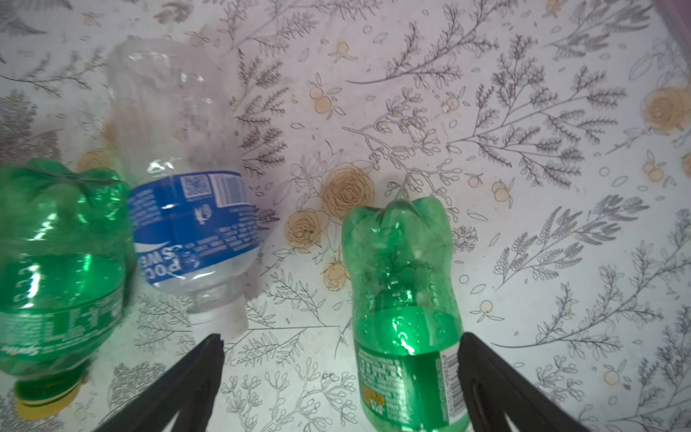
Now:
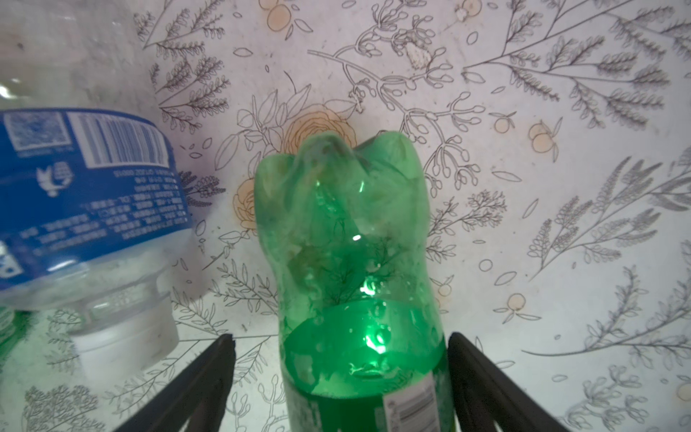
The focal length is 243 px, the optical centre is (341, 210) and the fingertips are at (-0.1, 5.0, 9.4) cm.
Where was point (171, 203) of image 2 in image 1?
[254, 228]
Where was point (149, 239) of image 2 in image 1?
[245, 251]
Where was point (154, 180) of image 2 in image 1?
[247, 214]
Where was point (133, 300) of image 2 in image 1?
[220, 294]
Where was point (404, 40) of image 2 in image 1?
[407, 123]
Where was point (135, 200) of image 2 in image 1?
[239, 227]
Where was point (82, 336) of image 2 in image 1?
[195, 313]
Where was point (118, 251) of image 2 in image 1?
[231, 258]
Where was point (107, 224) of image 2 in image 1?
[226, 242]
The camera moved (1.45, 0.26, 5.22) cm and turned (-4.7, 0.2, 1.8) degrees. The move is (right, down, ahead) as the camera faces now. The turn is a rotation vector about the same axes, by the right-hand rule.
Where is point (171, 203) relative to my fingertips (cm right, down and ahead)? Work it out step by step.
Match in image 1: (254, 228)
Lens distortion: small
With the camera's turn undone = (254, 228) rotated by (4.7, -0.2, -1.8) degrees = (254, 211)
Parallax in x = 254 − 171 = 83 px
Pixels from centre = 254 − 341 = -87 px
Depth = (focal length × move right − pixels from centre × move ahead) / parallax = (243 × 1.45 − (-87) × 5.22) / 83 = (352.35 − (-454.14)) / 83 = 806.49 / 83 = 9.7 cm
Right of the camera = (x − centre x) × depth / focal length = (171 − 341) × 9.7 / 243 = -6.8 cm
Down from the camera = (y − centre y) × depth / focal length = (203 − 210) × 9.7 / 243 = -0.3 cm
Offset = (right, down, depth) − fingertips = (-6.8, -0.3, 9.7) − (-0.1, 5.0, 9.4) = (-6.7, -5.3, 0.3) cm
Between the fingers? no
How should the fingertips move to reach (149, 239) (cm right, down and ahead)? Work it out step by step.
Match in image 1: (245, 251)
Lens distortion: small
With the camera's turn undone = (245, 251) rotated by (4.7, -0.2, -1.8) degrees = (246, 234)
Parallax in x = 246 − 149 = 97 px
Pixels from centre = 246 − 341 = -95 px
Depth = (focal length × move right − pixels from centre × move ahead) / parallax = (243 × 1.45 − (-95) × 5.22) / 97 = (352.35 − (-495.9)) / 97 = 848.25 / 97 = 8.7 cm
Right of the camera = (x − centre x) × depth / focal length = (149 − 341) × 8.7 / 243 = -6.9 cm
Down from the camera = (y − centre y) × depth / focal length = (239 − 210) × 8.7 / 243 = 1.0 cm
Offset = (right, down, depth) − fingertips = (-6.9, 1.0, 8.7) − (-0.1, 5.0, 9.4) = (-6.8, -4.0, -0.7) cm
Between the fingers? no
